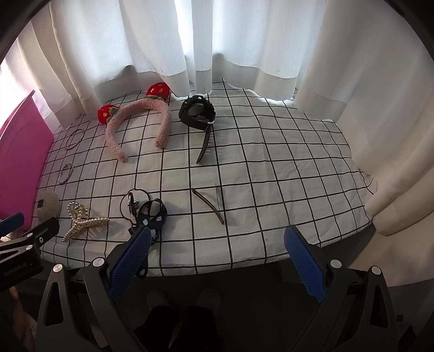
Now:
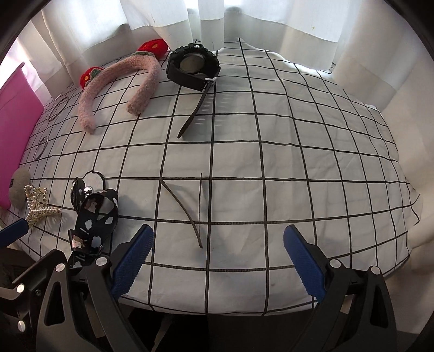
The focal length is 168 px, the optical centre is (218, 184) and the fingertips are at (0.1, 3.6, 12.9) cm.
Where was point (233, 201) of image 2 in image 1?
[235, 197]
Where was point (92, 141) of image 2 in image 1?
[127, 167]
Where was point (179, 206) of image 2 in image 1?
[205, 204]
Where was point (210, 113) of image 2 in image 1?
[213, 146]
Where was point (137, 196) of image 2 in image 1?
[176, 201]
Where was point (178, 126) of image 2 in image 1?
[195, 156]
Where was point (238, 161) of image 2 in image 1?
[235, 174]
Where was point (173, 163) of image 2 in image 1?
[196, 179]
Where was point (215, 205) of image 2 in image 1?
[226, 201]
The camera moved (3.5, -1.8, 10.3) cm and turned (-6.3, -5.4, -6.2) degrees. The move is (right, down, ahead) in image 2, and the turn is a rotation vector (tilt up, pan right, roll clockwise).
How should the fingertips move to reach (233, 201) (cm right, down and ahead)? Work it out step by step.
In image 1: (235, 197)
Lens distortion: small
Corrected for the turn = (235, 197) rotated by (6.3, 5.4, 6.2) degrees = (251, 181)
Parallax in y = 181 - 201 = -20 px
Pixels from centre = 181 - 184 = -3 px
Depth = (focal length * move down - pixels from centre * move ahead) / parallax = (168 * (-1.8) - (-3) * 10.3) / (-20) = (-302.4 - (-30.9)) / (-20) = -271.5 / (-20) = 13.6 cm
Right of the camera = (x - centre x) * depth / focal length = (233 - 218) * 13.6 / 168 = 1.2 cm
Down from the camera = (y - centre y) * depth / focal length = (201 - 184) * 13.6 / 168 = 1.4 cm
Offset = (right, down, depth) - fingertips = (1.2, 1.4, 13.6) - (0.1, 3.6, 12.9) = (1.1, -2.2, 0.7) cm
Would closing now pinch that exact spot? no
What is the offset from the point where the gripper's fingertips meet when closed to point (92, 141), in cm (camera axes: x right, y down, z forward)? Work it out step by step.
In image 1: (127, 167)
Lens distortion: too large to triangulate
Depth ~ 16.6 cm
Right of the camera ~ -16.2 cm
Down from the camera ~ -5.7 cm
Offset = (right, down, depth) - fingertips = (-16.2, -5.7, 16.6) - (0.1, 3.6, 12.9) = (-16.3, -9.3, 3.7) cm
Would closing now pinch that exact spot? no
